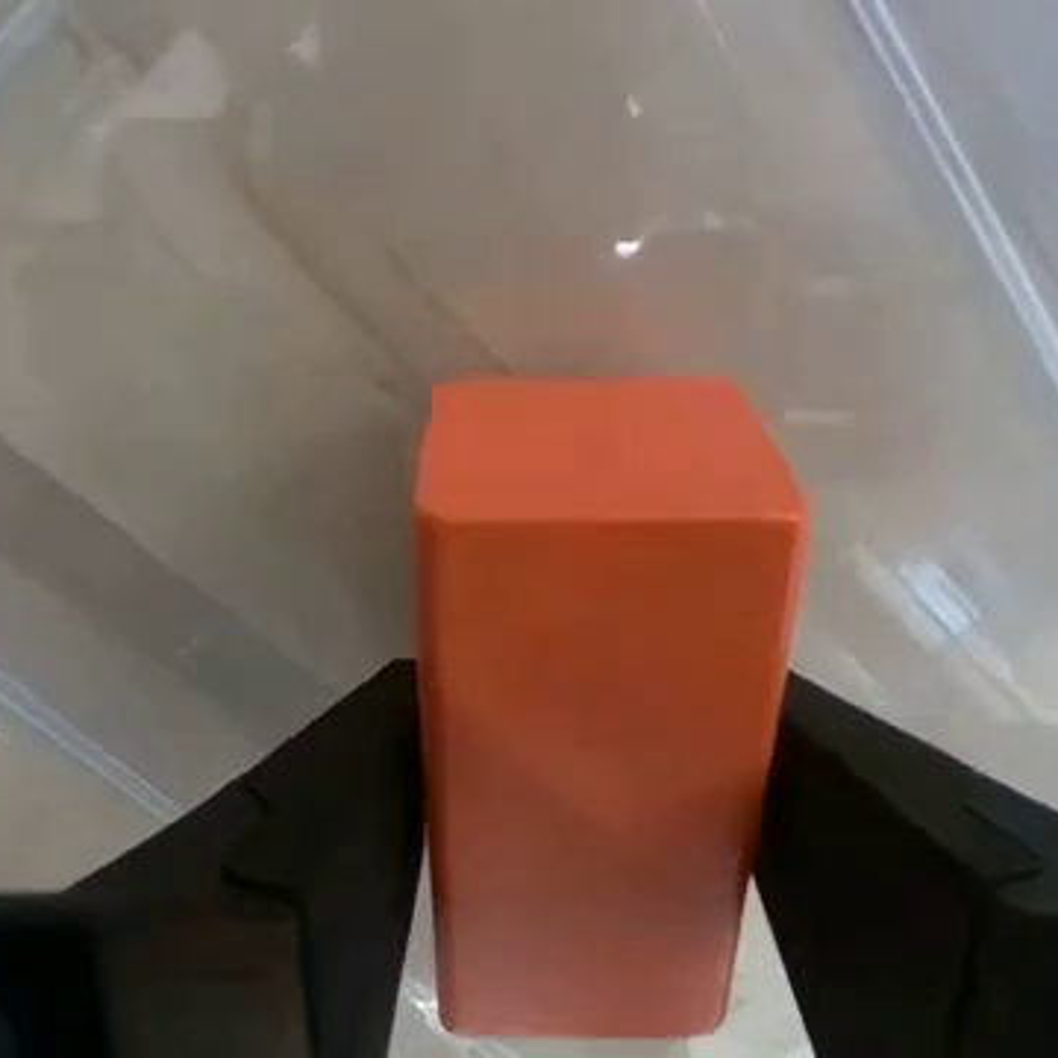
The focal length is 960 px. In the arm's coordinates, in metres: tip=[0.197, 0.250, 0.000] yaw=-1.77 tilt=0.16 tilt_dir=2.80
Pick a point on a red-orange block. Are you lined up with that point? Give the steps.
Red-orange block: pixel (606, 498)
Spot straight below the gripper: (591, 691)
Error right in the picture ≈ -0.002 m
Error up in the picture ≈ 0.035 m
Picture right, in the arm's axes = (cos(yaw), sin(yaw)) = (cos(-1.77), sin(-1.77)) = (-0.198, -0.980)
Picture up, in the arm's axes = (-sin(yaw), cos(yaw)) = (0.980, -0.198)
Move = error right * picture right + error up * picture up = -0.002 * (-0.198, -0.980) + 0.035 * (0.980, -0.198) = (0.035, -0.005) m
Goal = tip + move = (0.197, 0.250) + (0.035, -0.005) = (0.232, 0.245) m
Distance to move = sqrt(0.035^2 + (-0.005)^2) = 0.035 m
Lined up (within 0.02 m)? 0.035 >= 0.02, so no
